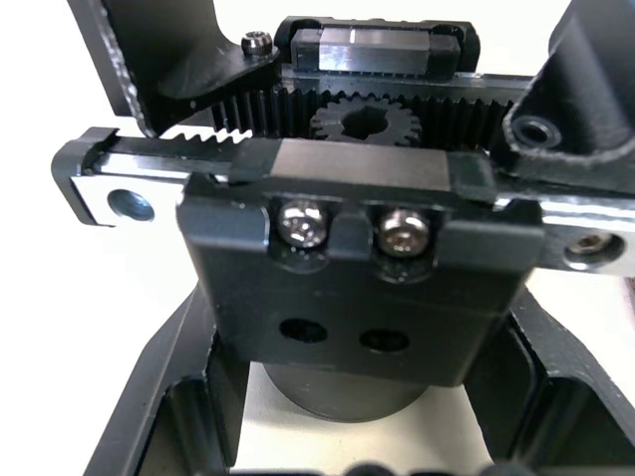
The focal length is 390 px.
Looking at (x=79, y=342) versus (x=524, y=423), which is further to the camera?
(x=79, y=342)

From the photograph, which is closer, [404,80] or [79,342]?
[404,80]

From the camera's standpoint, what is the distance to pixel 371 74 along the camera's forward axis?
6.7cm

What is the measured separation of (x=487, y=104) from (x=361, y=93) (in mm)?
21

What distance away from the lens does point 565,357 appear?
2.31 inches

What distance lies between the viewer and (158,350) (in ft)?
0.203

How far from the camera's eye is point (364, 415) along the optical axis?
0.275 feet

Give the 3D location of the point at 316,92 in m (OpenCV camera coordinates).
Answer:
(0.000, -0.024, 0.065)

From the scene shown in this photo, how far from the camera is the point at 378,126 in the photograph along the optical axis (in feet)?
0.205

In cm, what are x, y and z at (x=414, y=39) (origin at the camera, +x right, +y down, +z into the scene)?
(1.6, -3.3, 6.5)

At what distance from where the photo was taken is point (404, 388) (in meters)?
0.078

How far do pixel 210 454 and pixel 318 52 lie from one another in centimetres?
6.9

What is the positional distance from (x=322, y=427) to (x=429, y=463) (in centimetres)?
2.3

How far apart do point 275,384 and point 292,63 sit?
2.65 inches

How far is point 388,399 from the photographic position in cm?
7.9

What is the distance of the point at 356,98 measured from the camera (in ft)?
0.212

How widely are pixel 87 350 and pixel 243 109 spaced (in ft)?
0.232

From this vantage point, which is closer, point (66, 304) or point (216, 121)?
point (216, 121)

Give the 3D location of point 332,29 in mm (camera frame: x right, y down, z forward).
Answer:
(3, -36, 68)

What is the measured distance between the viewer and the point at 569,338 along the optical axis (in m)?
0.062

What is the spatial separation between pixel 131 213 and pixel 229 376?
1.25 inches
